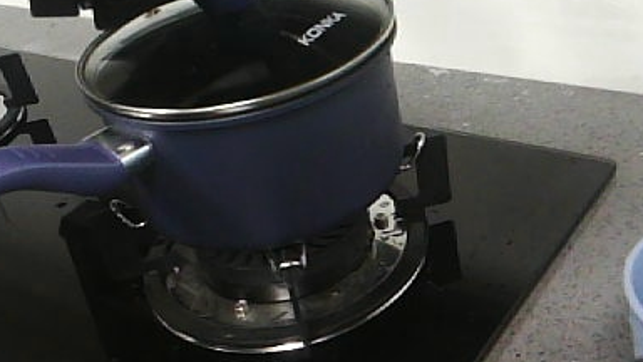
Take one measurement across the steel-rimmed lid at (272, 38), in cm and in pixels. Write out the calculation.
Physical size ≈ 16.1 cm
Endpoints: (85, 94), (390, 4)
Size in the image = sqrt((390 - 85)^2 + (94 - 4)^2) = 318 px
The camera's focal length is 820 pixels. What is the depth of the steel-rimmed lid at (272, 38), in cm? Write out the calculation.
Depth = focal length * physical size / size in the image = 820 * 16.1 / 318 = 41.5 cm
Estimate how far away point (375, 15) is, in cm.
42.0
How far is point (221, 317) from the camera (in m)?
0.458
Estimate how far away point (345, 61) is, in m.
0.393
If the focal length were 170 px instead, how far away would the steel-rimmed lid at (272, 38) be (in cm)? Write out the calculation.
Depth = focal length * physical size / size in the image = 170 * 16.1 / 318 = 8.6 cm
